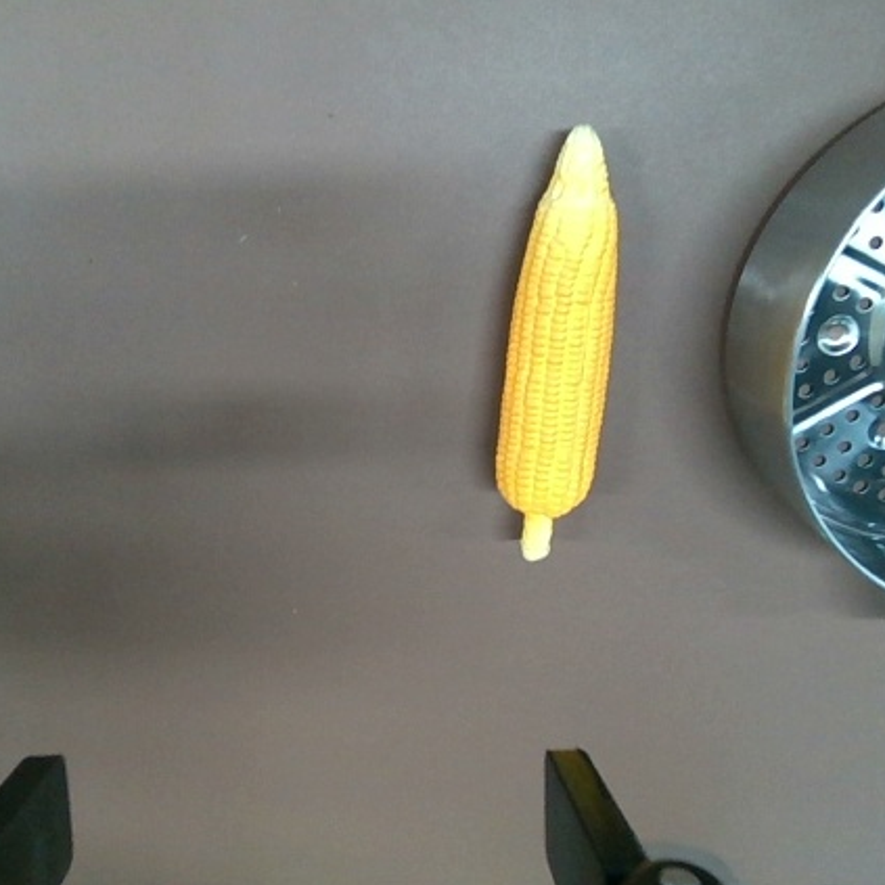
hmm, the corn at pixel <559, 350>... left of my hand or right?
Easy: right.
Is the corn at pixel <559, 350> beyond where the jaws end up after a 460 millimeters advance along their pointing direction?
Nope
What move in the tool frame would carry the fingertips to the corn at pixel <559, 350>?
Shift 103 millimeters right, 90 millimeters up and 217 millimeters forward.
